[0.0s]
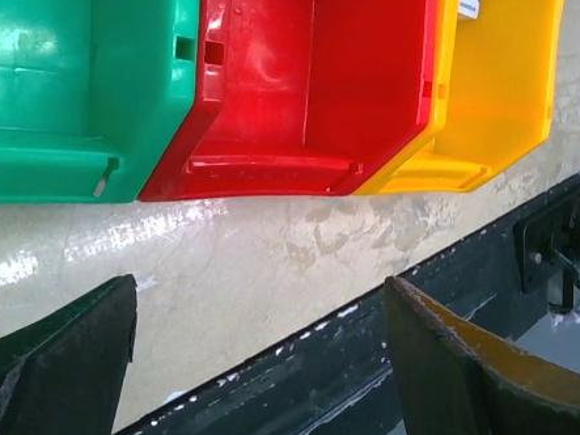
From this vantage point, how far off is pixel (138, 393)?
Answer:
~25.6 centimeters.
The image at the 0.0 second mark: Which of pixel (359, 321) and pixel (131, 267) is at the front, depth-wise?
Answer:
Pixel (131, 267).
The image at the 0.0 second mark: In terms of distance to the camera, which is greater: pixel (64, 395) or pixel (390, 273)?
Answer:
Pixel (390, 273).
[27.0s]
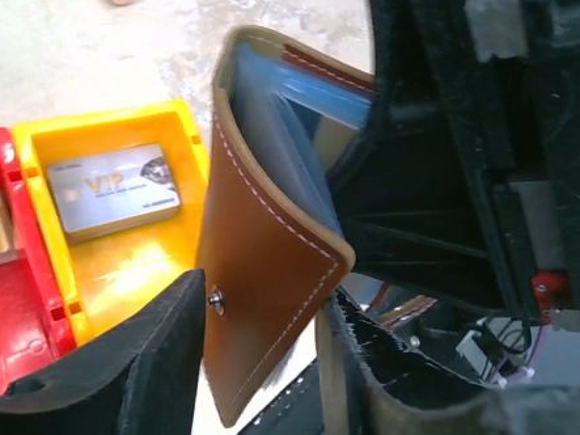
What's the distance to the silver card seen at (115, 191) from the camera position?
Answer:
~37.4 centimeters.
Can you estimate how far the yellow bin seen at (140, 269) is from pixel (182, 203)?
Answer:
~6.0 centimeters.
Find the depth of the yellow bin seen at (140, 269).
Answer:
~39.5 centimeters.
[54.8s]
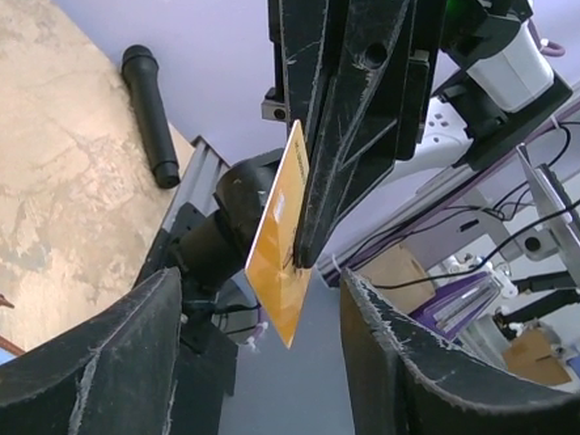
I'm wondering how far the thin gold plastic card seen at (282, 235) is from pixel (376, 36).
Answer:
~8.1 centimeters.
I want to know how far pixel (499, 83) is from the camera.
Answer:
~44.3 centimeters.
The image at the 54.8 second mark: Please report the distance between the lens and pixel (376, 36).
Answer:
~18.2 centimeters.
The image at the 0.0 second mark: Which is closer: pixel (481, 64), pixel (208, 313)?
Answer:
Pixel (208, 313).
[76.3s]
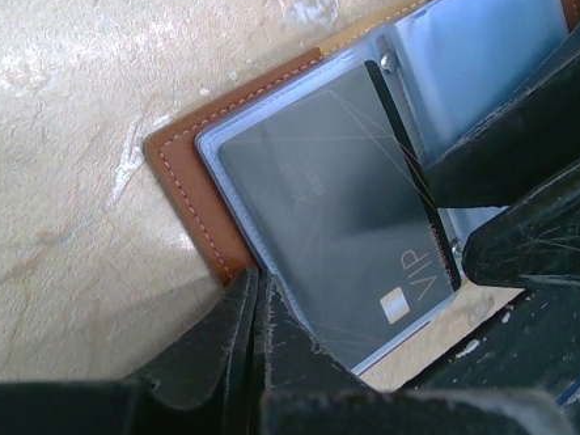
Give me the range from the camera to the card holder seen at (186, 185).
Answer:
~13.7 centimeters.
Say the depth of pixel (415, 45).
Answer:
~16.1 centimeters.
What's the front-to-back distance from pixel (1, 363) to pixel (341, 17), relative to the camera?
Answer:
~3.9 centimeters.
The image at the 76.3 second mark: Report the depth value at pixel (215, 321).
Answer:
~10.3 centimeters.
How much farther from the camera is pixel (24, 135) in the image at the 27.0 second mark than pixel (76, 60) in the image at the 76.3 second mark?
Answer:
19.0 centimeters.
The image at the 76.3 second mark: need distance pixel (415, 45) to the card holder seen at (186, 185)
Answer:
~8.6 centimeters.
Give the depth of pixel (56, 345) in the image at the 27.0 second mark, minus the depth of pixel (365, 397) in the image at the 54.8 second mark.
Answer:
19.1 centimeters.
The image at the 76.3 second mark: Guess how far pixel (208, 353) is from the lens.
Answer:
~8.8 centimeters.
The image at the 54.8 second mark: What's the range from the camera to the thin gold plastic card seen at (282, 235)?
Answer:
~16.4 centimeters.
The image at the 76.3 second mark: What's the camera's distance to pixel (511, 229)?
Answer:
~12.1 centimeters.
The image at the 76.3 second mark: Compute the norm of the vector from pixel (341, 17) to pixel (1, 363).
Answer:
~13.6 centimeters.
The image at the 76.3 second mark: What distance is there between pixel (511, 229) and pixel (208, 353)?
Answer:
~7.7 centimeters.
